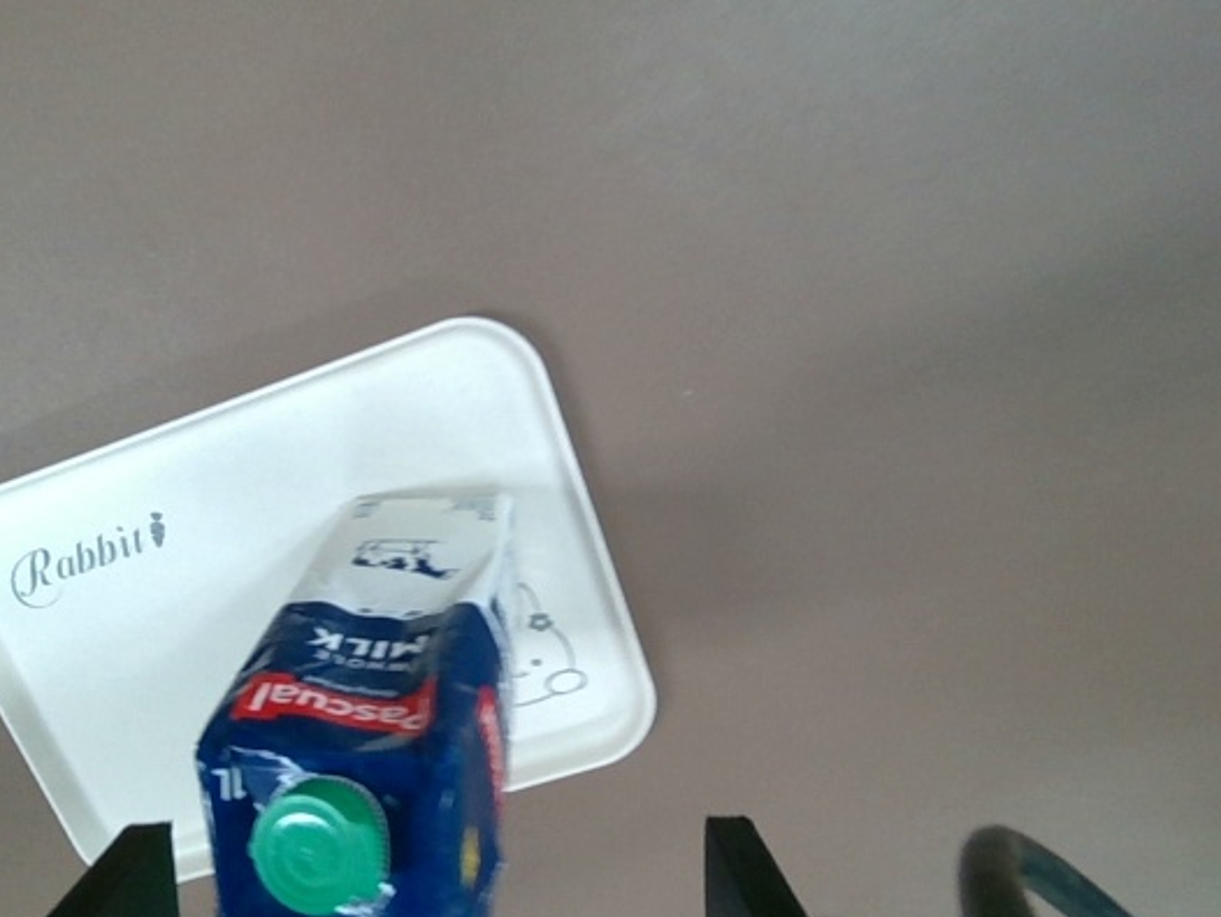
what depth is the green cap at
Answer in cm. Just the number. 21.3
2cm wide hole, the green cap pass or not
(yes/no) No.
